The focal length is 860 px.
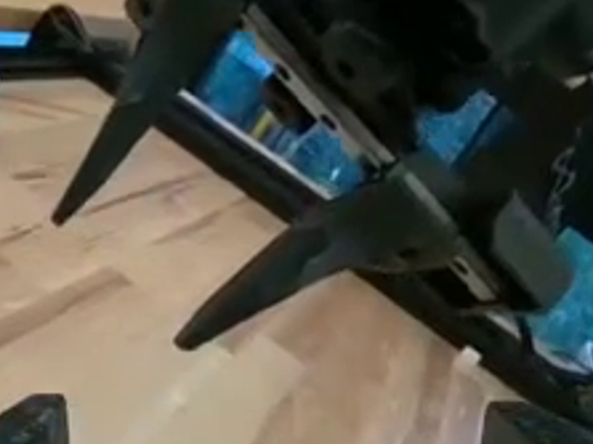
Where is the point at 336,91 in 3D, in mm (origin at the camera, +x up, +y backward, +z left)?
(37, -255, -11)

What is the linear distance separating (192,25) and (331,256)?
7.5 centimetres

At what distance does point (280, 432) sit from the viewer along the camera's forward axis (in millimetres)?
456

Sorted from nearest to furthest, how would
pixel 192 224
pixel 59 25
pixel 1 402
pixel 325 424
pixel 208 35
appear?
pixel 208 35, pixel 1 402, pixel 325 424, pixel 192 224, pixel 59 25

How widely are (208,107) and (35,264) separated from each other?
443mm

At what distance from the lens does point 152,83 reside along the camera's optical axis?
0.238m

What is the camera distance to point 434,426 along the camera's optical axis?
1.917 feet

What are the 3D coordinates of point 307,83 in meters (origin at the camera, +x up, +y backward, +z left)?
(0.040, -0.259, -0.002)

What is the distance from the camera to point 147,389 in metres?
0.414

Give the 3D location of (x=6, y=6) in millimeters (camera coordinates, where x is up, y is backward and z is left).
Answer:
(201, -789, 270)

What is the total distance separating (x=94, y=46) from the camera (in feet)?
2.709

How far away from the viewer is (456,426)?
606 millimetres

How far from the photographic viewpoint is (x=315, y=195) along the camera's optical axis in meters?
0.815

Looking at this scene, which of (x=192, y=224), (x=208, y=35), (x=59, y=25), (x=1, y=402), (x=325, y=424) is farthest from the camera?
(x=59, y=25)

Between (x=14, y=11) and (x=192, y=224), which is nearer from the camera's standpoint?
(x=192, y=224)

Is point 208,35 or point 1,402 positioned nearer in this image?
point 208,35

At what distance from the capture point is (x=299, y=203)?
0.777 meters

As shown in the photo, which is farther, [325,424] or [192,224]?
[192,224]

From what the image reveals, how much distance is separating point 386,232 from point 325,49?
2.13 inches

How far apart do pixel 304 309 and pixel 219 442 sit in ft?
0.729

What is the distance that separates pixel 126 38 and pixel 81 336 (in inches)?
27.70

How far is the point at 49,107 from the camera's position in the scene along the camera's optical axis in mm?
669

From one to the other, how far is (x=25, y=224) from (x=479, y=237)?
12.23 inches
